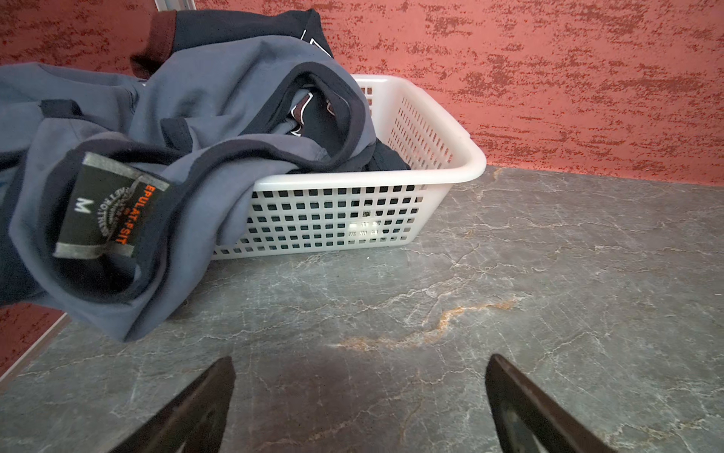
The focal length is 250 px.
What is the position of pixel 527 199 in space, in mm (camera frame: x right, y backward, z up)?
(233, -353, 33)

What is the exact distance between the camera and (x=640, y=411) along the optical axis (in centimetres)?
17.8

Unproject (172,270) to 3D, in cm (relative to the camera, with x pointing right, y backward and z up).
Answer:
(-10.4, -14.2, -2.4)

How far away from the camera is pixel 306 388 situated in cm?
17.9

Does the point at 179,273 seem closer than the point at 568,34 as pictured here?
Yes

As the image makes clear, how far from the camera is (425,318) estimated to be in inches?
8.69

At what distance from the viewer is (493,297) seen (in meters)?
0.239

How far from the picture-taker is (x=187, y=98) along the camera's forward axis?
0.761 ft

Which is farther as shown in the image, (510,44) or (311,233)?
(510,44)

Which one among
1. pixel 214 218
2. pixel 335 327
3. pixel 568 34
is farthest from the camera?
pixel 568 34

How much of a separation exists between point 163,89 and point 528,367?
0.376 m

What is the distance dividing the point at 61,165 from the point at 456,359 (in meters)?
0.262

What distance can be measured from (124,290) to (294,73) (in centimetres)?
21.9

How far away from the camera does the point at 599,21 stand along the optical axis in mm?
318

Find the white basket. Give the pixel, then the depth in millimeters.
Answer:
(451, 173), 180 millimeters

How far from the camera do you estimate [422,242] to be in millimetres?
284

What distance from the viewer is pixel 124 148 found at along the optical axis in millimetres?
137

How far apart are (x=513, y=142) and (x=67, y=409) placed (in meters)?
0.568
